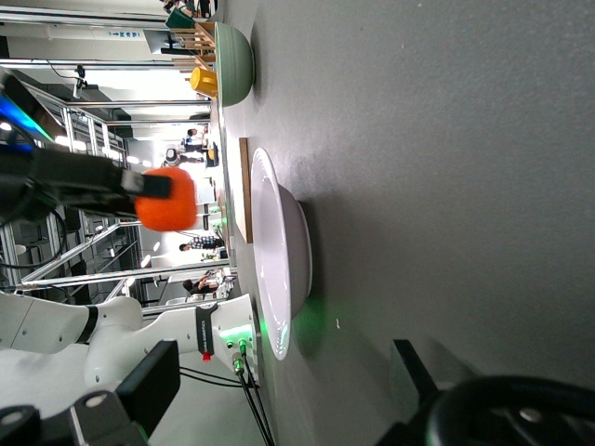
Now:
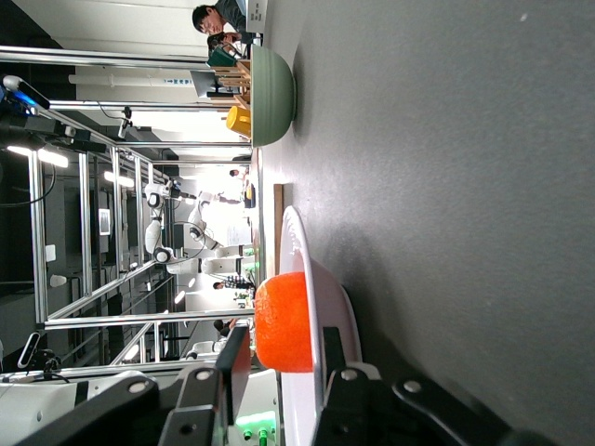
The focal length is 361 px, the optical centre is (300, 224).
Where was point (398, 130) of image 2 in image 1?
[312, 99]
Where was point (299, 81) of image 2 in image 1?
[257, 52]
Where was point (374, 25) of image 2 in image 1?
[300, 36]
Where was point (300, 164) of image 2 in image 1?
[261, 120]
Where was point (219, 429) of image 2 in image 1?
on the gripper
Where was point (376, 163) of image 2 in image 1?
[304, 117]
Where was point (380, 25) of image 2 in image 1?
[303, 37]
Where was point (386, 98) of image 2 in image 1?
[307, 81]
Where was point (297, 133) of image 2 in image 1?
[257, 95]
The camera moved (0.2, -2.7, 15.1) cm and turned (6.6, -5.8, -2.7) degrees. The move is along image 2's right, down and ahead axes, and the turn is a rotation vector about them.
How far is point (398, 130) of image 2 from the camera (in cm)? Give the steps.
Match in image 1: (312, 99)
Lens distortion: small
With the camera's turn undone = (312, 99) rotated by (-6.6, 5.8, 2.7) degrees = (353, 145)
Disparity in x = 353 - 398 = -45 px
Pixels from centre = 353 - 300 = 53 px
Depth = (focal length · move right - pixels from centre · move ahead) / disparity = (361 · 0.2 - 53 · 15.1) / (-45) = (72.2 - 800.3) / (-45) = -728.1 / (-45) = 16.2 cm
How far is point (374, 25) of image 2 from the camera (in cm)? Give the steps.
Match in image 1: (300, 36)
Lens distortion: small
With the camera's turn undone = (300, 36) rotated by (-6.6, 5.8, 2.7) degrees = (343, 86)
Disparity in y = 86 - 25 = 61 px
Pixels from centre = 86 - 224 = -138 px
Depth = (focal length · move down - pixels from centre · move ahead) / disparity = (361 · (-2.7) - (-138) · 15.1) / 61 = (-974.7 - (-2083.8)) / 61 = 1109.1 / 61 = 18.2 cm
